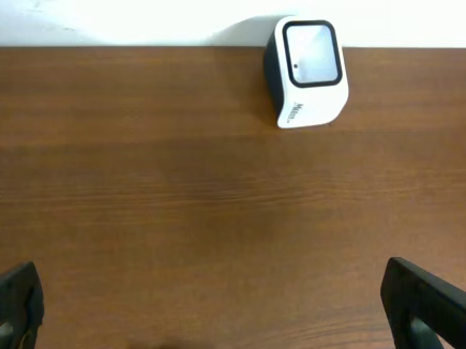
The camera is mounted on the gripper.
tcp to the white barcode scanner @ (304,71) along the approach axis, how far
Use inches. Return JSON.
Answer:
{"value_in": 14.7}
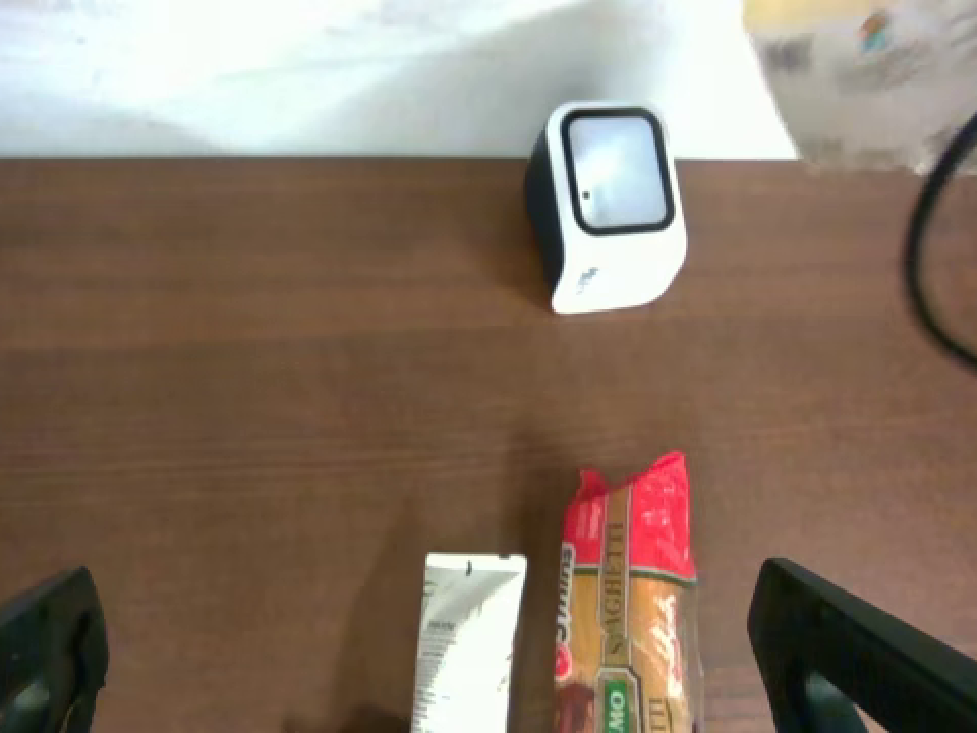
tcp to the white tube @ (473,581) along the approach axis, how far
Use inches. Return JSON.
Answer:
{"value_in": 7.5}
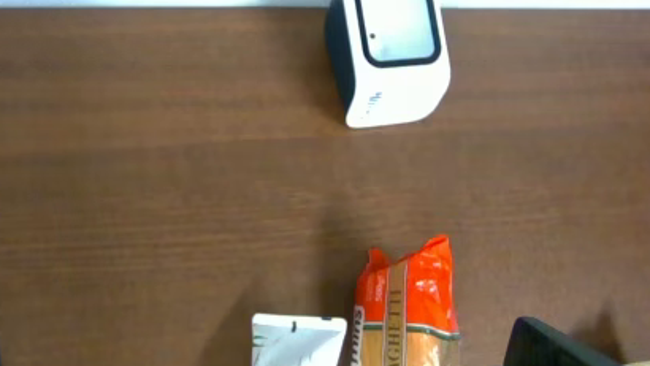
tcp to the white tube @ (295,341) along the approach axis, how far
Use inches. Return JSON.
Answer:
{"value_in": 7.7}
